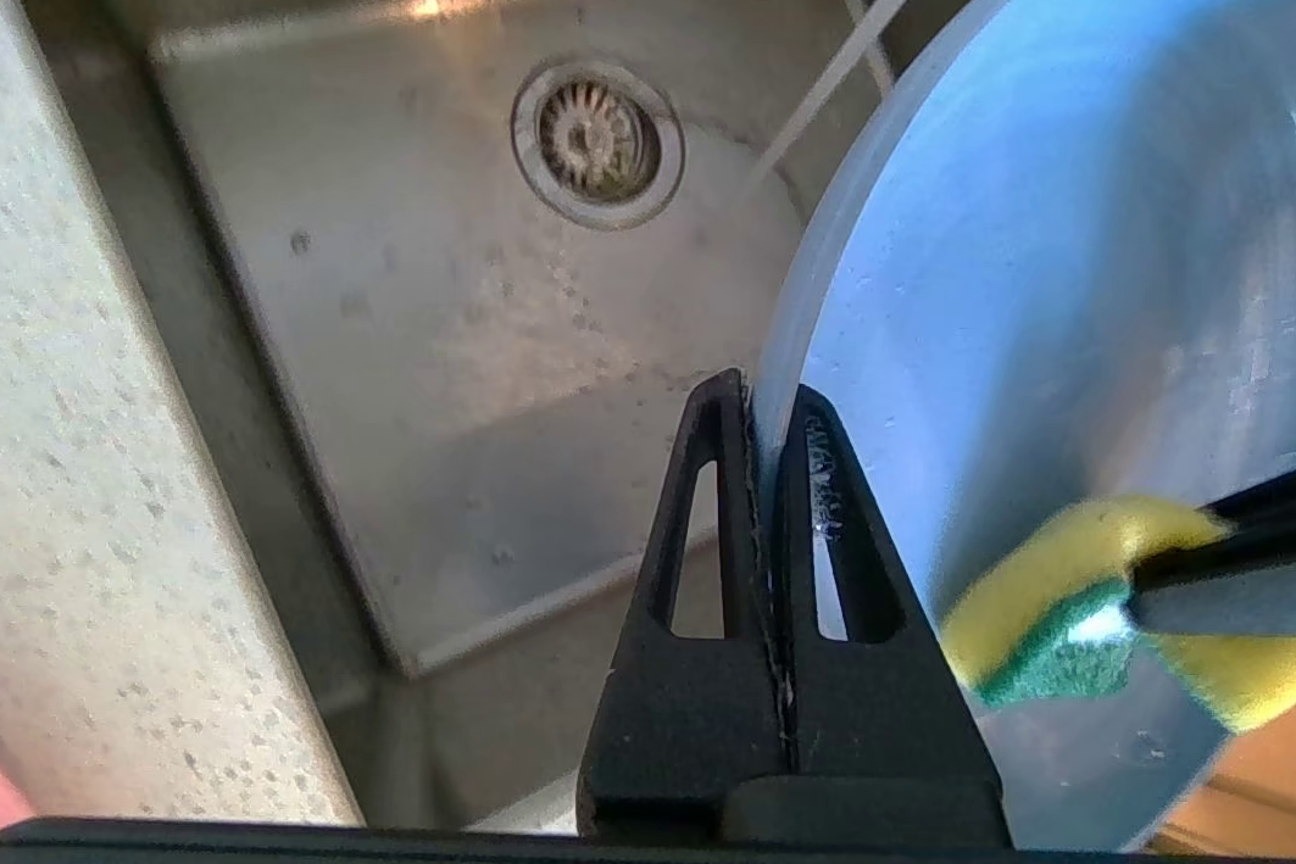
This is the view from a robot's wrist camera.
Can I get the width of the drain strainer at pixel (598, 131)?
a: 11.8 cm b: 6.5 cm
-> a
